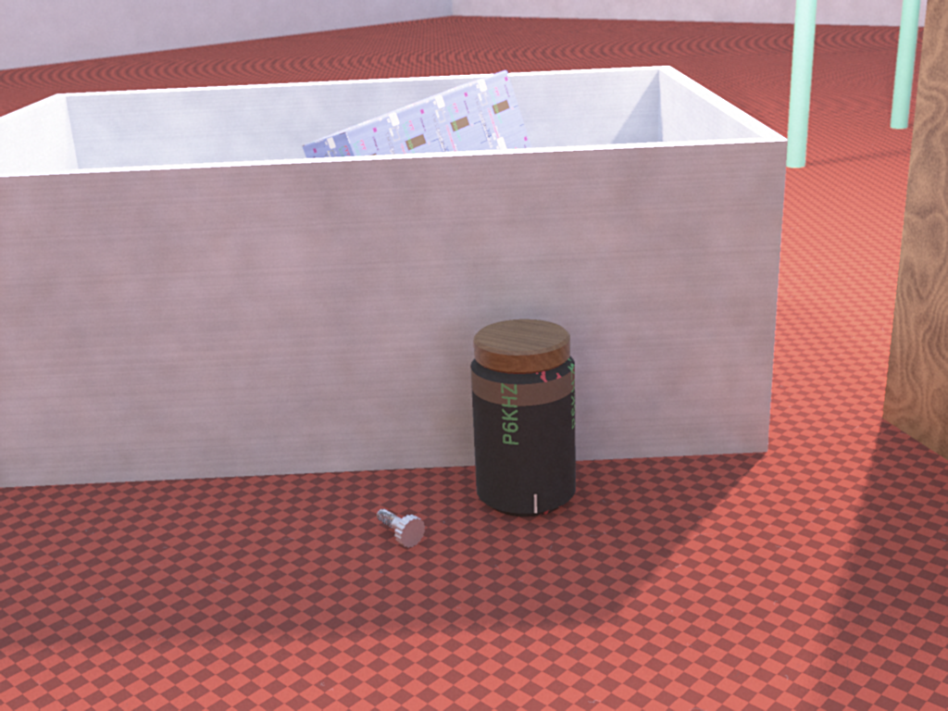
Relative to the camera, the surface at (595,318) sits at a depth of 72.0 cm.
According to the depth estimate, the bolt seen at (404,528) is 65.2 cm from the camera.
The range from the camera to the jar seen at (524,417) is 65.7 cm.
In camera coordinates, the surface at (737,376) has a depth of 73.7 cm.
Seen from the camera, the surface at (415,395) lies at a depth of 73.8 cm.
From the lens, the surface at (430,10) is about 476.8 cm away.
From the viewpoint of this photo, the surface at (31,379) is 72.8 cm away.
